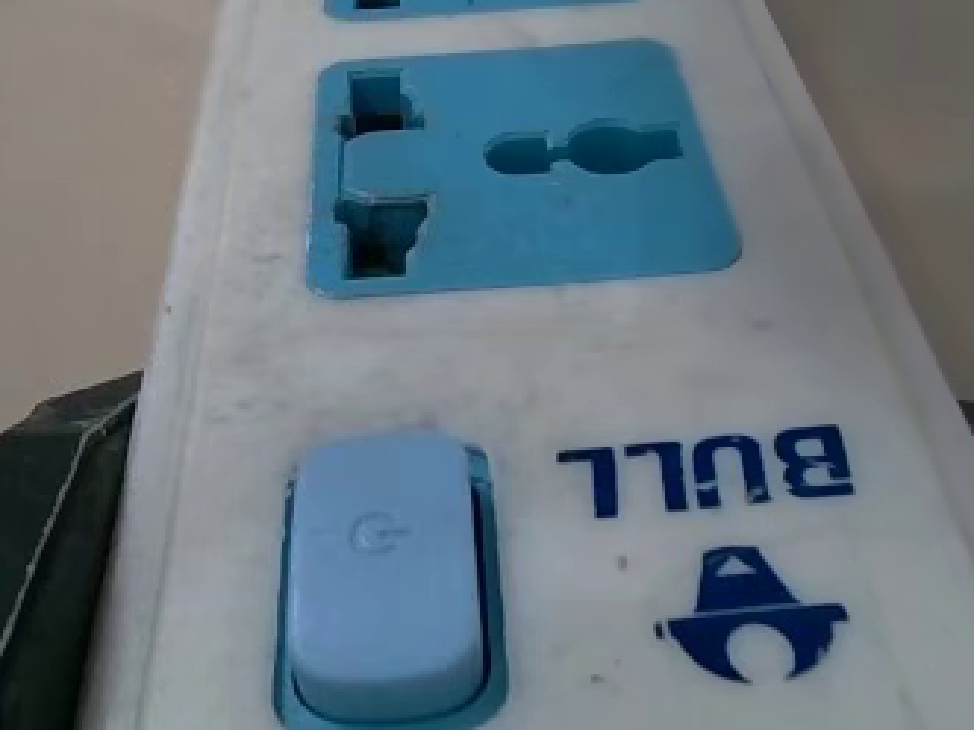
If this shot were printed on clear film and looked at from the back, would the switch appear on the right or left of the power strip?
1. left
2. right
2. right
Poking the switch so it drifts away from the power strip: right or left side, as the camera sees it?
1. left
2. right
2. right
